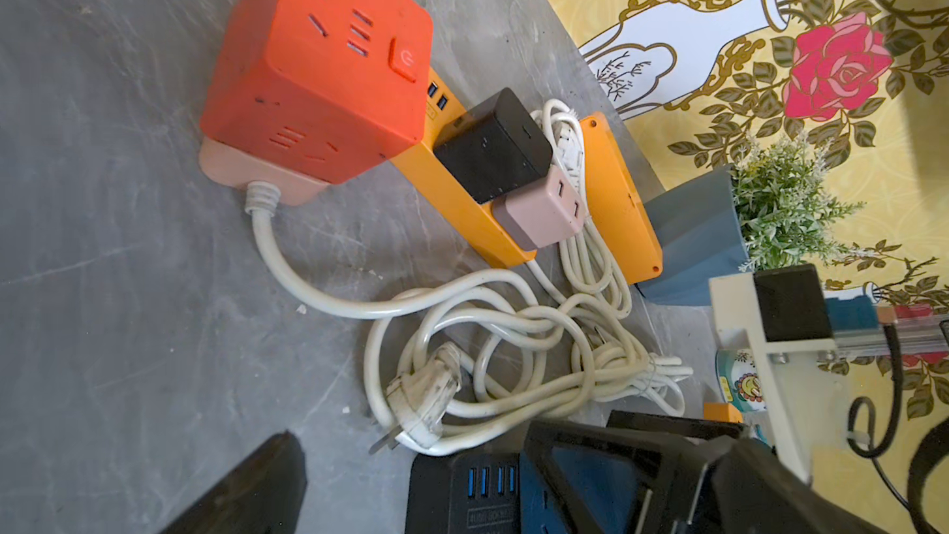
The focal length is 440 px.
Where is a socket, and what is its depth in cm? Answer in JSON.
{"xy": [463, 517], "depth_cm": 20.5}
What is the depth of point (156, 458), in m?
0.154
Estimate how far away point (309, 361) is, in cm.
20.3
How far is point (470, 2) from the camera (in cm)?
37.8
